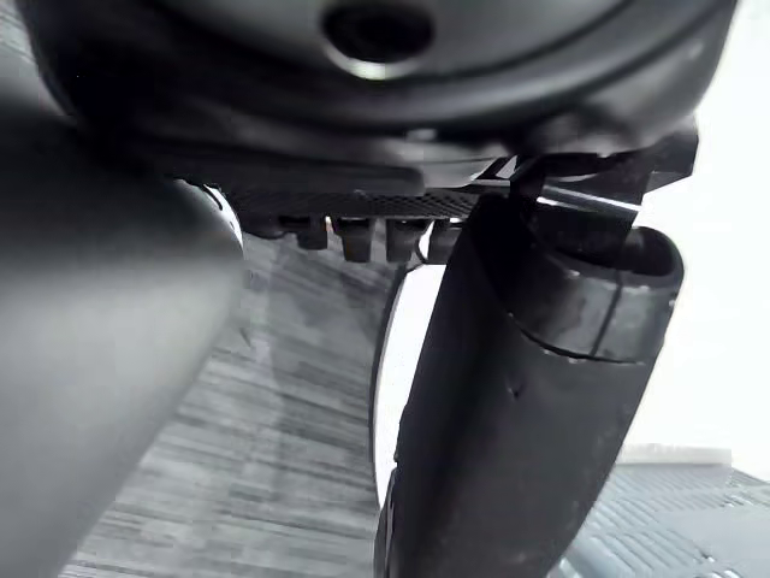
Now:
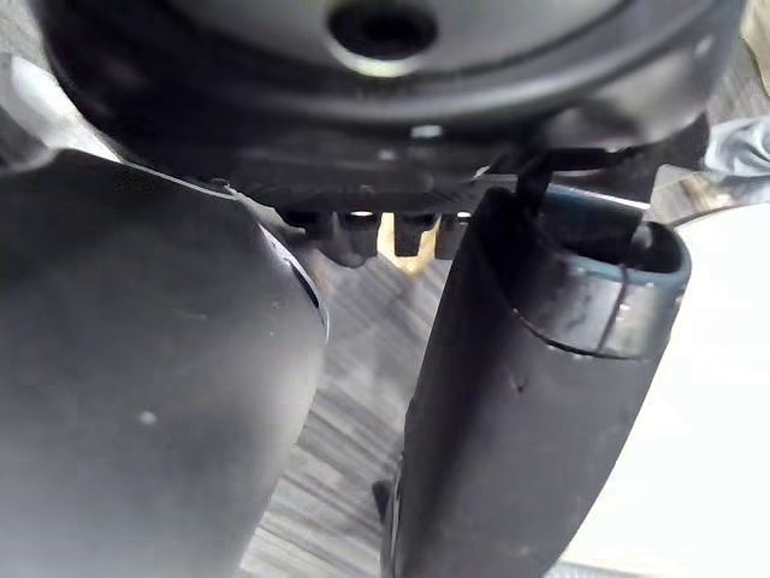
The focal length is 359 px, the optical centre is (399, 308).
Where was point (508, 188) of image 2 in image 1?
on the gripper
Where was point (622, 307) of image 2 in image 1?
moved
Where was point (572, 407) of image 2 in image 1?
moved
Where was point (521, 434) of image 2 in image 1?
moved
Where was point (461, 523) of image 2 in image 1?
moved
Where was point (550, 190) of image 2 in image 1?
moved
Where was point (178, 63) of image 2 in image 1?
on the gripper
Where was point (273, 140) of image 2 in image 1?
on the gripper
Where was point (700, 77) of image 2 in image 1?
on the gripper
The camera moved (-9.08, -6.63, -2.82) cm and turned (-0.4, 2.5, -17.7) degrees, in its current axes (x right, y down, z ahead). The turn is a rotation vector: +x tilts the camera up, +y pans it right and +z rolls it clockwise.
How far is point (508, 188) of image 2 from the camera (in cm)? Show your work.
Match in image 1: it moves with the camera, so can't triangulate
Depth ≈ 6.2 cm
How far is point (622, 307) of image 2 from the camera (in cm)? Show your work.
Match in image 1: it moved, so can't triangulate
Depth ≈ 4.7 cm
